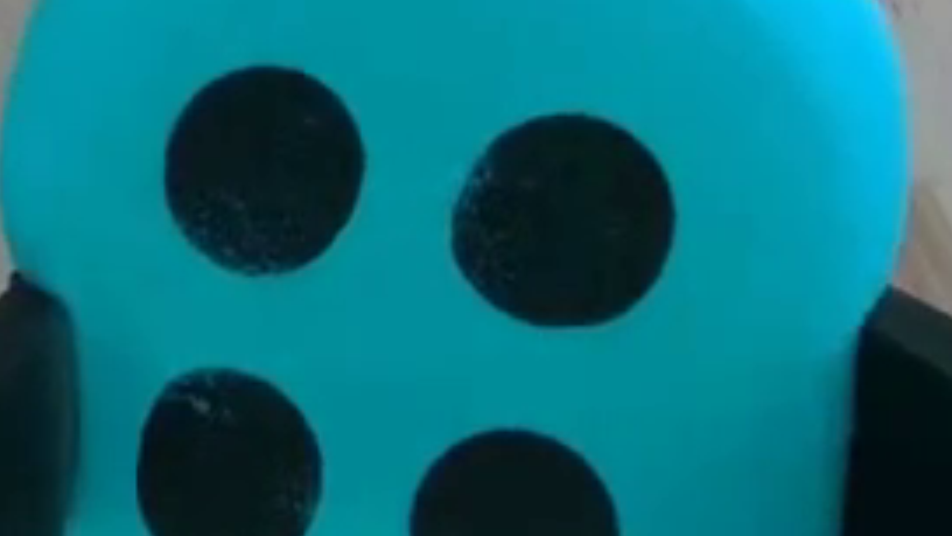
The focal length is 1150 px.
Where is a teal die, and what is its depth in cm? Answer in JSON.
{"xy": [446, 292], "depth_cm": 9.2}
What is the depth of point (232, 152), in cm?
9.4
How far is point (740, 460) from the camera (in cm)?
9.1
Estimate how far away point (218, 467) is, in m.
0.096
